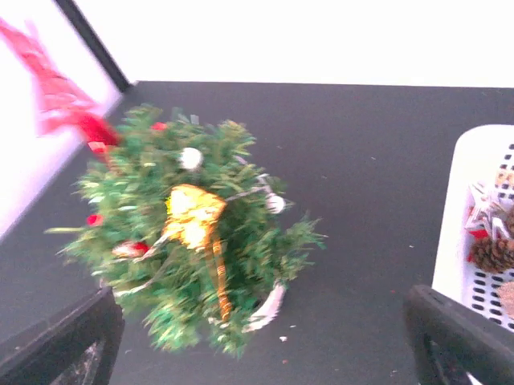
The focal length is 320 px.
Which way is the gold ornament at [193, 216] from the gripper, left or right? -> Left, I think.
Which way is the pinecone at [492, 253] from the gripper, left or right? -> Right, I think.
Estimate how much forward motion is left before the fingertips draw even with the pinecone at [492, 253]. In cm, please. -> I'd say 20.8 cm.
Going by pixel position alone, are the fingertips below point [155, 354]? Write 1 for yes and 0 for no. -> 0.
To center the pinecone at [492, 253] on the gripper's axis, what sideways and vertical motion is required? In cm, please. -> Go 25.2 cm right and 13.4 cm down.
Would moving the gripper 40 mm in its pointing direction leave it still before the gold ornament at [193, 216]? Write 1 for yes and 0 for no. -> 1
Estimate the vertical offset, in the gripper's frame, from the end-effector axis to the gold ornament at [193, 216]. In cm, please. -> Go 2.4 cm down.
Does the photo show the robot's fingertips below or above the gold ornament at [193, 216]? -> The robot's fingertips appear below the gold ornament at [193, 216] in the photo.
